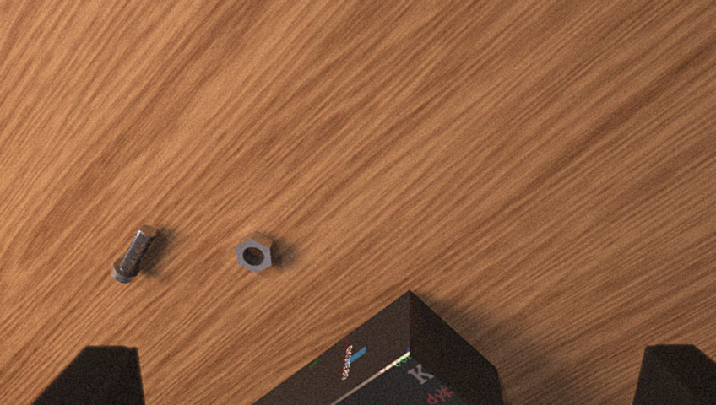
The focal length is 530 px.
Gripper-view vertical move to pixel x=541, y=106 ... Up.
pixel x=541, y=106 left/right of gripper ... Right.
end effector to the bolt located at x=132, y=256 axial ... 0.15 m.
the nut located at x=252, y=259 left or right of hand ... Left.
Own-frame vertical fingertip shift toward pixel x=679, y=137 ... Up.
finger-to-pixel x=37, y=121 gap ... 0.21 m.
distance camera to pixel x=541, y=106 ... 0.21 m.
